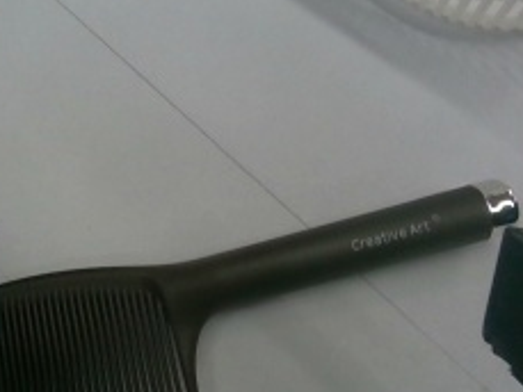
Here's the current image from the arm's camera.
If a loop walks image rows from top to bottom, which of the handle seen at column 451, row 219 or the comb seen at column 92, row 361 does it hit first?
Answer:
the handle
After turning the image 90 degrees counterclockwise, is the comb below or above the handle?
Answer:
below
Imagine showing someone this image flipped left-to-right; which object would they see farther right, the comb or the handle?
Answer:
the comb
